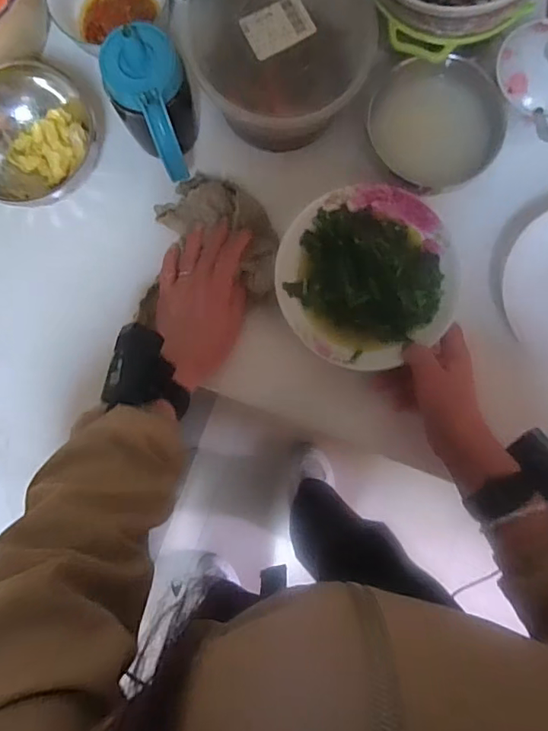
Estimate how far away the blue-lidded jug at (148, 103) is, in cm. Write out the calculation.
Edge pixels: (127, 24), (176, 183)
True span: about 15.5 cm
Span in pixels = sqrt((176 - 127)^2 + (183 - 24)^2) = 166 px
Focal length: about 520 px
Depth = focal length * true span / span in pixels = 520 * 15.5 / 166 = 48.6 cm
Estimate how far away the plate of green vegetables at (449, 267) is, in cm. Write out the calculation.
Edge pixels: (356, 186), (356, 371)
True span: about 18.2 cm
Span in pixels = 371 - 186 = 185 px
Depth = focal length * true span / span in pixels = 520 * 18.2 / 185 = 51.2 cm
